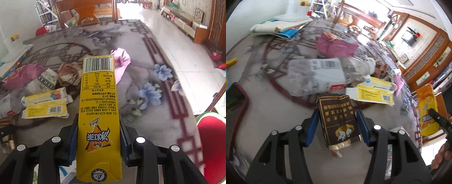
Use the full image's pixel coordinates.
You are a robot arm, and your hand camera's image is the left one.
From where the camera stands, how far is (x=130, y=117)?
0.23 m

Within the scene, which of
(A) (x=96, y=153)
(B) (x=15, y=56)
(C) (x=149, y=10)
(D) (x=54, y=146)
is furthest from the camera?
(C) (x=149, y=10)

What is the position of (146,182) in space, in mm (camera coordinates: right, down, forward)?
(19, 46, 47)

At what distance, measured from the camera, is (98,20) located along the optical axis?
0.65 metres

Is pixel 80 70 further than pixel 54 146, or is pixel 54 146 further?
pixel 80 70

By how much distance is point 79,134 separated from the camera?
94 mm

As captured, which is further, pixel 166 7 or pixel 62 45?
pixel 166 7

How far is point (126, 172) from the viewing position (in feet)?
0.54

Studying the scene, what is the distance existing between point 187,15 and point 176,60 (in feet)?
5.67

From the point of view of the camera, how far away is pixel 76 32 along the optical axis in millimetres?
558

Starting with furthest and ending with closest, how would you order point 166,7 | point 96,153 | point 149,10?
point 149,10 → point 166,7 → point 96,153

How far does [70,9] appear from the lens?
594 millimetres

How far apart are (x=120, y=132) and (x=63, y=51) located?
0.44 meters

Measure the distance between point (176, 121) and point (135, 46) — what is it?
294mm

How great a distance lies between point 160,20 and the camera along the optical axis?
2.68 metres

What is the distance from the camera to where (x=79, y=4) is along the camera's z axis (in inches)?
22.77

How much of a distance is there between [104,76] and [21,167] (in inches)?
4.11

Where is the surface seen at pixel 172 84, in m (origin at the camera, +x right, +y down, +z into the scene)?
(0.152, -0.018, 0.273)

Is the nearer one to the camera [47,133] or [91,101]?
[91,101]

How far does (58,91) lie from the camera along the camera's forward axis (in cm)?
21.7

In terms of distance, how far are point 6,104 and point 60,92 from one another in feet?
0.54

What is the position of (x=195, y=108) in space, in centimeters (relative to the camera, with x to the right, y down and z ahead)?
(87.6, 17.9, 102.6)

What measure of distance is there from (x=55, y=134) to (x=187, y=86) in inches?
56.64
